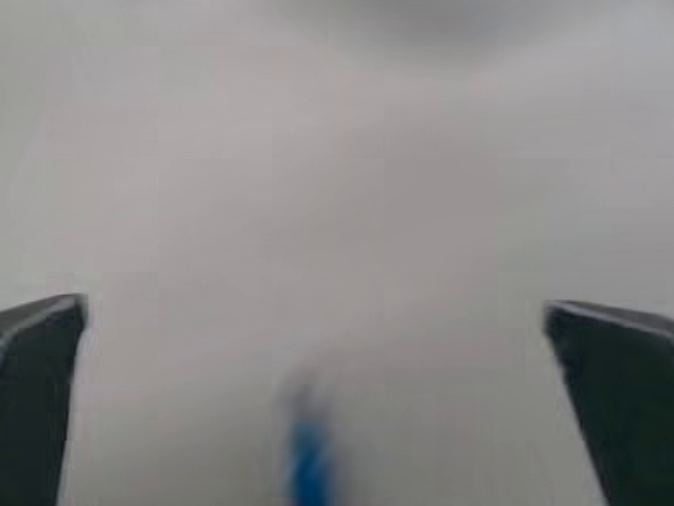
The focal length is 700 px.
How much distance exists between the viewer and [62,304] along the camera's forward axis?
9.1 centimetres

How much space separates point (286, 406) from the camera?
154 mm

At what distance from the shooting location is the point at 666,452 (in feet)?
0.26

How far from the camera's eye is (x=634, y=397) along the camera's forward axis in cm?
8.6

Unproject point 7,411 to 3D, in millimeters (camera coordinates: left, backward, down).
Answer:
(34, -69, 16)

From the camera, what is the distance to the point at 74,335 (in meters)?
0.09

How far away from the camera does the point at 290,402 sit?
0.507 feet

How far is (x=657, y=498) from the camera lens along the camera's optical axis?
0.266ft

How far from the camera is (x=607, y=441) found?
0.09 metres

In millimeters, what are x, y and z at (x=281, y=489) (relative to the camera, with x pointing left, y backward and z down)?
(12, -147, 50)

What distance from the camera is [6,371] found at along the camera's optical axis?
69 mm
